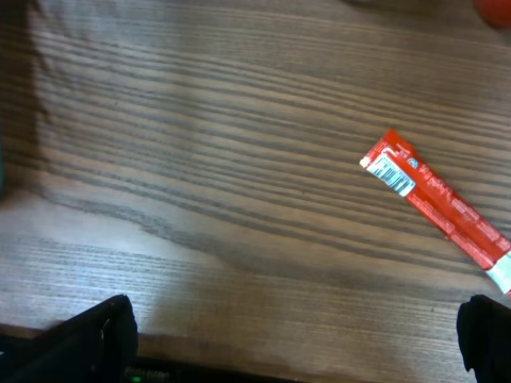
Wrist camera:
Looking at the image, is the slim red stick sachet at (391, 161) situated on the gripper's left or right?

right

What is the forward (approach-axis) distance from the jaw tips to the slim red stick sachet in centimetres?

15.9 cm

